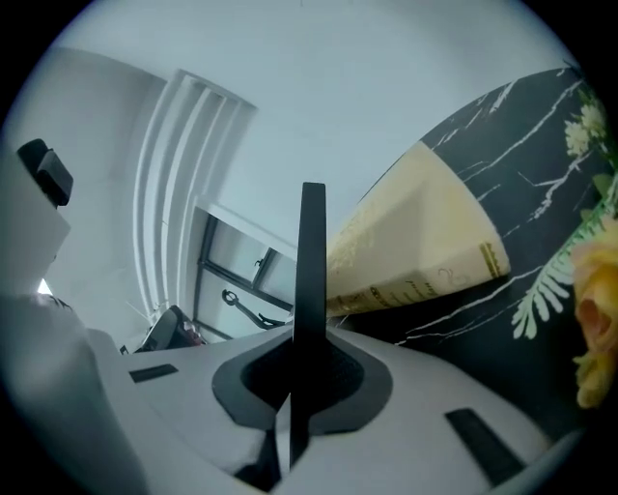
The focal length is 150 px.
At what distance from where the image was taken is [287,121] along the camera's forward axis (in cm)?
91.3

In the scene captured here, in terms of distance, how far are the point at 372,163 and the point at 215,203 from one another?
1.40m

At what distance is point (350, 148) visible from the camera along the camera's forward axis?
881 millimetres

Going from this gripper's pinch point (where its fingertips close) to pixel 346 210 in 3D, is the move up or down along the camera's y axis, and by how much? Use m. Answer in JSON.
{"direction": "up", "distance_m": 0.409}

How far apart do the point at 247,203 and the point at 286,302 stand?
4.925 ft

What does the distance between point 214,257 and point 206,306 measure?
117.8cm

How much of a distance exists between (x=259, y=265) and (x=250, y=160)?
3.998 feet

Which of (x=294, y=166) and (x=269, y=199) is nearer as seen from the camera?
(x=294, y=166)

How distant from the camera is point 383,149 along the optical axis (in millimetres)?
740

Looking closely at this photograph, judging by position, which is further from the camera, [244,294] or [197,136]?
[244,294]

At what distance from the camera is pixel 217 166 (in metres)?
1.10

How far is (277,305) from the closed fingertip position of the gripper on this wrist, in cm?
213.4

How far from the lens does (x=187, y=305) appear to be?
6.429 feet

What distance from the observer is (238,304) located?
146.0 cm

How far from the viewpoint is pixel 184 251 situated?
1.46 meters

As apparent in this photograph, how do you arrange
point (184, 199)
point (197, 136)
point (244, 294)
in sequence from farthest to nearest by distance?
point (244, 294) → point (184, 199) → point (197, 136)

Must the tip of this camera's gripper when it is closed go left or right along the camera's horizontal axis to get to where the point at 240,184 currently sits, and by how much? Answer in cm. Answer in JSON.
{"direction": "left", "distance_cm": 60.9}

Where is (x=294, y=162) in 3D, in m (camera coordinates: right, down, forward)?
(-0.132, -0.720, 1.093)

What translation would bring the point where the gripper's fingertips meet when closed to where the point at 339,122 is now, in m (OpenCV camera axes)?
(0.189, -0.851, 0.624)

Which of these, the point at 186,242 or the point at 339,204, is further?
the point at 186,242

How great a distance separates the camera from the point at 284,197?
48.08 inches

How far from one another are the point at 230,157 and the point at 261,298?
1.76 m

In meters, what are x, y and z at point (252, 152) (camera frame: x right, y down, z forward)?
(-0.486, -0.830, 1.054)

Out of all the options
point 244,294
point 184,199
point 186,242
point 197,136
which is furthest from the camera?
point 244,294

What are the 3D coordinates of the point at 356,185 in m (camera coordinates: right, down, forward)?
(0.394, -0.553, 1.145)

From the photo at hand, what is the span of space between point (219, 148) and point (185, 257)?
1322 mm

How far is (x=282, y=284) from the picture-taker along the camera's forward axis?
6.467 feet
